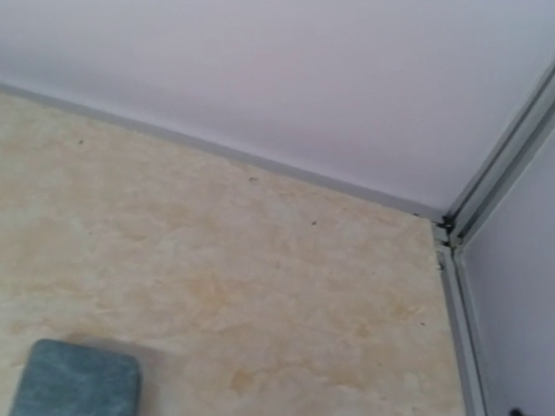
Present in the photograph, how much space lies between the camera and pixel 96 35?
0.46 metres

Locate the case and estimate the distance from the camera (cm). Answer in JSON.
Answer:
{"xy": [74, 387], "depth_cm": 24.8}

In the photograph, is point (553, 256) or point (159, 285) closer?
point (159, 285)

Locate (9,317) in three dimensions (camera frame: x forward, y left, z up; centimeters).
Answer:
(29.8, 18.1, -7.4)

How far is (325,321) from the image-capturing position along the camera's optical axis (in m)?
0.38

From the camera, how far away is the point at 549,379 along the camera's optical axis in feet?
1.18

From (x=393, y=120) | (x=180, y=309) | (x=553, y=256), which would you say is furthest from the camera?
(x=393, y=120)

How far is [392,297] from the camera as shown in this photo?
41.9 cm

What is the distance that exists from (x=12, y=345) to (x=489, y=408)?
0.38m

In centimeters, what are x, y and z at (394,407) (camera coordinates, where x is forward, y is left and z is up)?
(33.7, -8.6, -14.7)

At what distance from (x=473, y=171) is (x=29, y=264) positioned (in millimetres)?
458

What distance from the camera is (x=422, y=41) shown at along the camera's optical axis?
43.5cm

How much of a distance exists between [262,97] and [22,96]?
264 millimetres

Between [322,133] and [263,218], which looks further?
[322,133]

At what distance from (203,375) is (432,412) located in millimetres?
175

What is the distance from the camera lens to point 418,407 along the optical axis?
0.34 m

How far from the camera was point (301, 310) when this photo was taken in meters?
0.38

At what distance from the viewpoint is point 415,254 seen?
1.548ft
